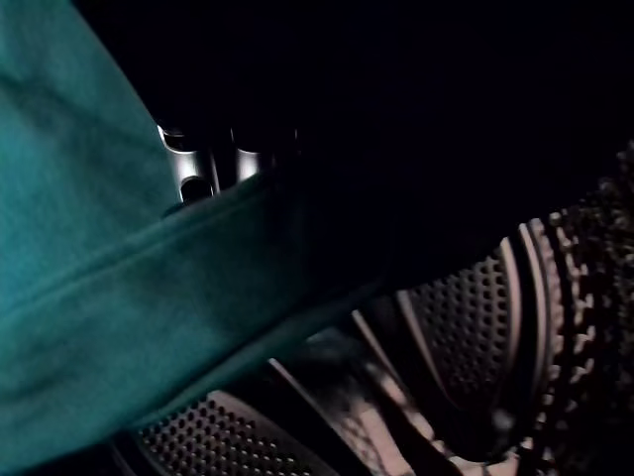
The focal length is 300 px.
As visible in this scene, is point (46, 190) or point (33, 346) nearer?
point (33, 346)

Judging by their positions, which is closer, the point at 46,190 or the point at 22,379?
the point at 22,379

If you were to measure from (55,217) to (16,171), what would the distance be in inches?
0.91

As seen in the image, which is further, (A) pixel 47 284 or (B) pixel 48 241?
(B) pixel 48 241

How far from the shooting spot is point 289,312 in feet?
0.27

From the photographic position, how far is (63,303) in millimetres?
77

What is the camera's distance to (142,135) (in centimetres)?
10.9

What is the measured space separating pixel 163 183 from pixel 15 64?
0.07 meters

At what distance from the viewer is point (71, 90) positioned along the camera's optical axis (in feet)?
0.36

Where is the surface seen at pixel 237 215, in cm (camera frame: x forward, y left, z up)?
(7.7, 2.2, 0.8)

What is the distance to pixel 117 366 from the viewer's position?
0.259ft

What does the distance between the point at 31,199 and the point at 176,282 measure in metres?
0.07

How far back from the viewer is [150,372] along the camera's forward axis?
80 millimetres

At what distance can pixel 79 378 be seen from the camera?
7.9 centimetres

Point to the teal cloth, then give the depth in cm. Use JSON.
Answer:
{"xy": [119, 297], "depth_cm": 7.6}

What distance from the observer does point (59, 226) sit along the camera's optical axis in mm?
101

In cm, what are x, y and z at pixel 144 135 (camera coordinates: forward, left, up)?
(10.9, 6.5, 4.0)

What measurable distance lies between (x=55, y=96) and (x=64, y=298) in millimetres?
83
